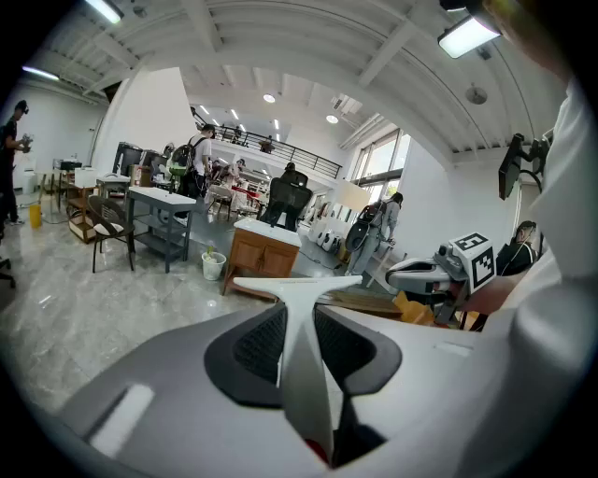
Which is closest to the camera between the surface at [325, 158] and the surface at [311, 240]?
the surface at [311, 240]
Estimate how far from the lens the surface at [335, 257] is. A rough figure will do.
approx. 324cm
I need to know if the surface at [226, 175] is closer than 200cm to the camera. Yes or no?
no
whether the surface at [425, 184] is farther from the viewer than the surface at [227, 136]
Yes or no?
no
